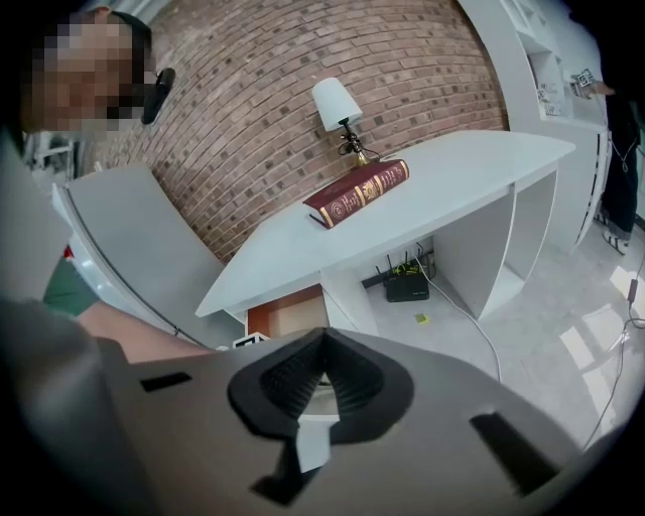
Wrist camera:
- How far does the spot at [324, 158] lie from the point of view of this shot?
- about 64.8 cm
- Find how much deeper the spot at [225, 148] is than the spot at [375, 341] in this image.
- about 50.0 cm
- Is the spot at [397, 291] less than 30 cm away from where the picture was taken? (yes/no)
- no
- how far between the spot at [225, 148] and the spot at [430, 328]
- about 137.1 cm
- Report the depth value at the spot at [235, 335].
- about 73.5 cm
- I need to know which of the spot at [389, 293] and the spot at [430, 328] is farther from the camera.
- the spot at [389, 293]
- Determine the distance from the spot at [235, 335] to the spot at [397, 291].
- about 98.2 cm
